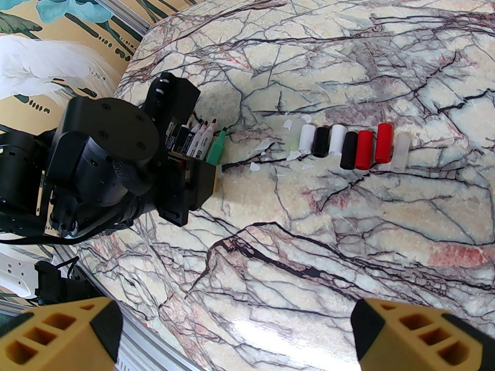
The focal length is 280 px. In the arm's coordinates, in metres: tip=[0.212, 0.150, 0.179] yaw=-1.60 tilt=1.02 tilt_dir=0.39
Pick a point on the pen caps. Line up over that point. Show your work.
Pen caps: at (349, 145)
Spot straight below the gripper: (350, 278)
Offset right in the image ≈ 0.015 m
Offset up in the image ≈ 0.131 m
Image right, in the arm's axes = (cos(yaw), sin(yaw)) = (cos(-1.60), sin(-1.60)) = (-0.029, -1.000)
Image up, in the arm's axes = (-sin(yaw), cos(yaw)) = (1.000, -0.029)
Move = offset right * image right + offset up * image up = 0.015 * (-0.029, -1.000) + 0.131 * (1.000, -0.029) = (0.131, -0.019) m
Goal = tip + move = (0.212, 0.150) + (0.131, -0.019) = (0.343, 0.131) m
Length of the move = sqrt(0.131^2 + (-0.019)^2) = 0.132 m
Lined up already (within 0.02 m)? 0.132 >= 0.02, so no
